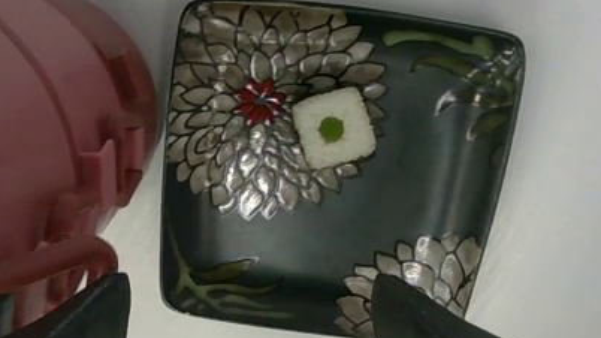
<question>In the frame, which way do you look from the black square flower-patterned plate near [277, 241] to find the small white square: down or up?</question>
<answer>up</answer>
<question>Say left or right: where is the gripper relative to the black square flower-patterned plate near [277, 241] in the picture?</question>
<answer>left</answer>
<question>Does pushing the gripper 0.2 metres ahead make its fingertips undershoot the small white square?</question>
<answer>no</answer>
